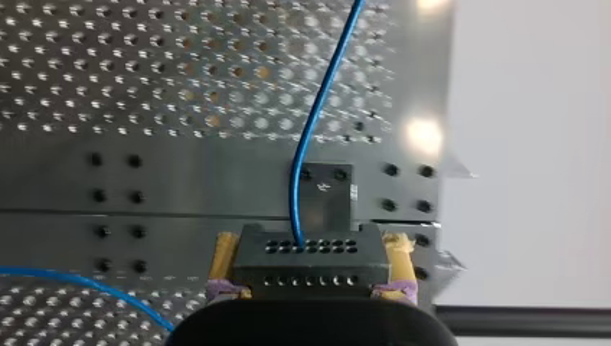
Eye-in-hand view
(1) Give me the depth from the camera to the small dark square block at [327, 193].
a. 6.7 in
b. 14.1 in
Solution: b.
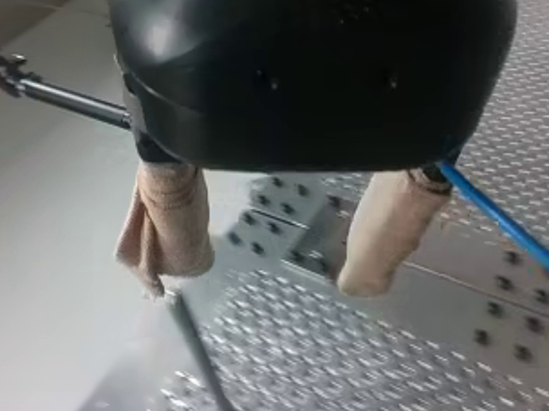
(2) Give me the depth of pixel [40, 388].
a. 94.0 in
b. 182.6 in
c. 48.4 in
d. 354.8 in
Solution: c.
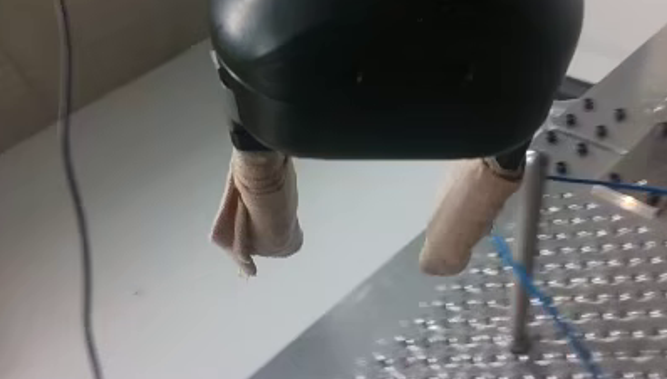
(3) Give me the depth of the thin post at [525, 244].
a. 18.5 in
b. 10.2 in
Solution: b.
